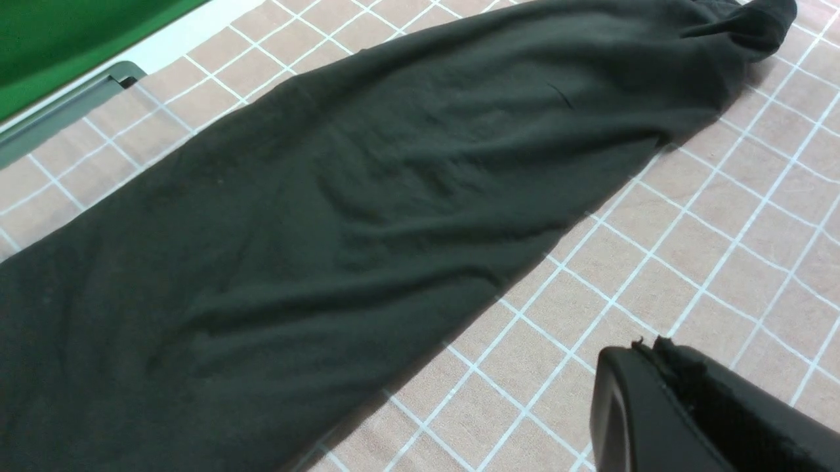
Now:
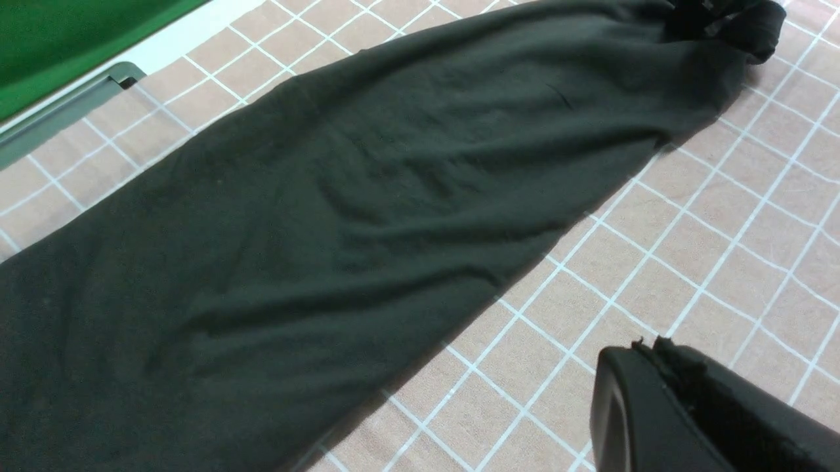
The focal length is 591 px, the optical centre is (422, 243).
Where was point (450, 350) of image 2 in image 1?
[451, 350]
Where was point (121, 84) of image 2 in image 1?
[121, 83]
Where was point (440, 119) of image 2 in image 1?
[441, 119]
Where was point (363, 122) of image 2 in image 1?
[364, 121]
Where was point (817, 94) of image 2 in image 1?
[818, 93]
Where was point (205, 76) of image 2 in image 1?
[205, 75]
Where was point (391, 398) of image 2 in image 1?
[392, 398]
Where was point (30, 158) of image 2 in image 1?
[30, 158]
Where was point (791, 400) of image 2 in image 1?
[792, 400]
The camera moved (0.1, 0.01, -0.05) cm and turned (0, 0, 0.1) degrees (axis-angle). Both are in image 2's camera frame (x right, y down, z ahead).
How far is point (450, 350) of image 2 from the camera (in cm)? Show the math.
In image 1: (451, 350)
Lens distortion: small
With the camera's turn undone = (451, 350) rotated by (0, 0, -0.1) degrees = (451, 350)
Shift in x = 451 - 450 = 1 px, too small to triangulate
Depth ~ 37.8 cm
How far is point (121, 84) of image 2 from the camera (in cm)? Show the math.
In image 1: (121, 83)
Lens distortion: small
With the camera's turn undone = (121, 83) rotated by (0, 0, -0.1) degrees = (121, 84)
Shift in x = 121 - 121 = 0 px, too small to triangulate
Depth ~ 48.8 cm
